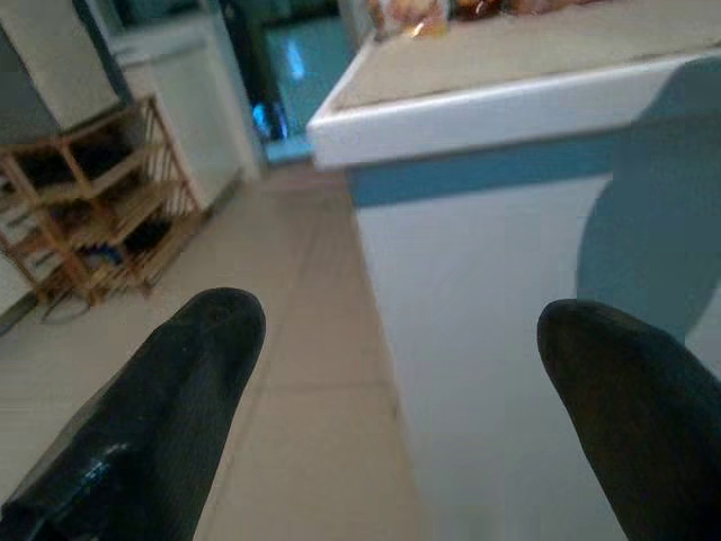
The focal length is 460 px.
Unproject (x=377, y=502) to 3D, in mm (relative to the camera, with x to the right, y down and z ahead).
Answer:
(24, 419, 836)

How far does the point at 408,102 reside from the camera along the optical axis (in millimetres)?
303

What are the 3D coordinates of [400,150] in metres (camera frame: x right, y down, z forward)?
(0.025, -0.085, 0.322)

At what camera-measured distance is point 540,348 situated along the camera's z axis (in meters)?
0.107

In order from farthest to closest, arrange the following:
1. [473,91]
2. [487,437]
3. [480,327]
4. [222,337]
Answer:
[487,437] > [480,327] > [473,91] > [222,337]

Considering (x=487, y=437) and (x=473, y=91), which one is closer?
(x=473, y=91)

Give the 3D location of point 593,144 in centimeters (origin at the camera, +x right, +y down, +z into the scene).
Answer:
(15.1, -8.4, 30.2)

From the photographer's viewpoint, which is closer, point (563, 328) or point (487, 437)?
point (563, 328)

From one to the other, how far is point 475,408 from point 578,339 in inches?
16.43

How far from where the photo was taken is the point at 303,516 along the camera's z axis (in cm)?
83.6

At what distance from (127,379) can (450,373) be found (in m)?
0.417

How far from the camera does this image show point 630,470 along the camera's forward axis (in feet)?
0.242

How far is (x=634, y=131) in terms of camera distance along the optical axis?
11.57 inches

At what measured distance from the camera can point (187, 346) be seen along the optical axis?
7.2 centimetres

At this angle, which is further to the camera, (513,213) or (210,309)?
(513,213)

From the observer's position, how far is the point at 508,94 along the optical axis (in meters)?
0.281

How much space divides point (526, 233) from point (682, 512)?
306mm

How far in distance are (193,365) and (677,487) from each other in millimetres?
71

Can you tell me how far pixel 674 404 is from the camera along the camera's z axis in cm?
6.5

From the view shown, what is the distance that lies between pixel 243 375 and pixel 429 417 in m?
0.437

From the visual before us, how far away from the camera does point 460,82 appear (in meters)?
0.308

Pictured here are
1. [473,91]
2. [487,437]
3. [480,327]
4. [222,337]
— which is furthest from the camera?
[487,437]
